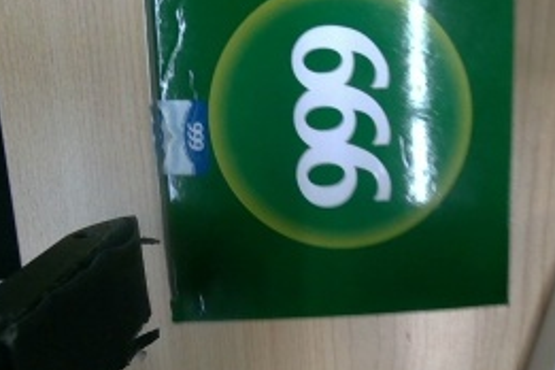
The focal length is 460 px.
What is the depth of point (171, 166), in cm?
9.5
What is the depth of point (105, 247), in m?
0.08
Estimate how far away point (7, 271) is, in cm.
24.9
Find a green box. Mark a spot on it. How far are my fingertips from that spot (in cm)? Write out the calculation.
Where the fingertips would meet: at (369, 232), depth: about 11.2 cm
Green box: at (332, 54), depth: about 9.3 cm
Ahead = object depth - fingertip depth = 9.3 - 11.2 = -1.9 cm
Right of the fingertips: about -0.9 cm
Down from the fingertips: about -3.7 cm
Straight-line distance = sqrt(ahead^2 + right^2 + down^2) = sqrt((-1.9)^2 + (-0.9)^2 + (-3.7)^2) = 4.3 cm
